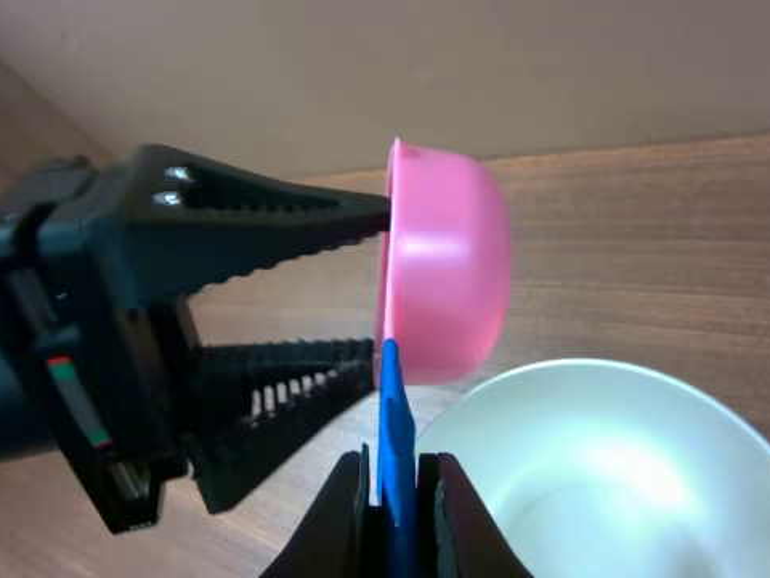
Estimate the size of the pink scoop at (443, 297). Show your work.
Physical span ≈ 6.1 cm
Endpoints: (438, 383), (453, 154)
Span in the image = √((453 - 438)² + (383 - 154)²) = 229 px
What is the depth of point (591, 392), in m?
0.236
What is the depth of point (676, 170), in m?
0.389
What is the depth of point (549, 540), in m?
0.256
